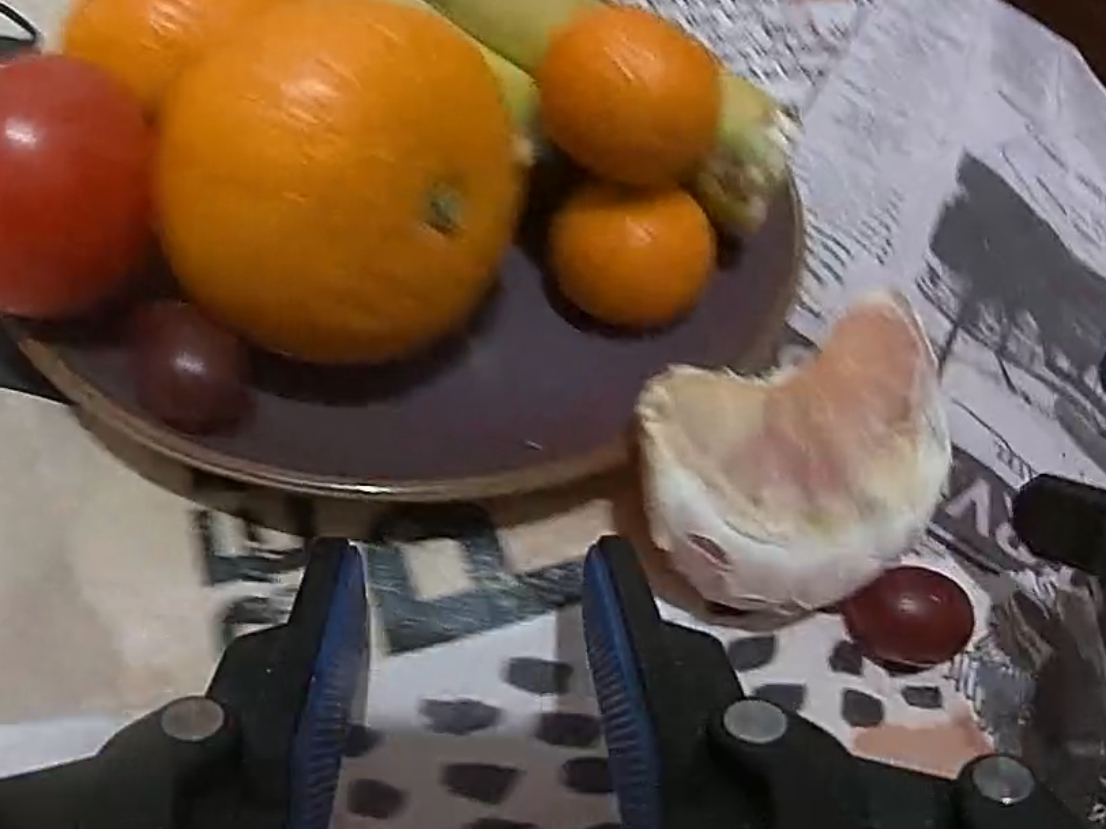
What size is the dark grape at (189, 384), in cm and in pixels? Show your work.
Real size ≈ 2.2 cm
Edge pixels: (185, 304), (192, 433)
Size in pixels = √((192 - 185)² + (433 - 304)²) = 129 px
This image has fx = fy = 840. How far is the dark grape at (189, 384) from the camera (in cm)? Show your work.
Depth = focal length · real size / size in pixels = 840 · 2.2 / 129 = 14.3 cm
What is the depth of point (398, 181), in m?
0.127
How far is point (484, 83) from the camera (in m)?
0.140
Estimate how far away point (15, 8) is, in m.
0.235
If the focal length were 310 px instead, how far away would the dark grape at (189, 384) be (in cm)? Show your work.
Depth = focal length · real size / size in pixels = 310 · 2.2 / 129 = 5.3 cm
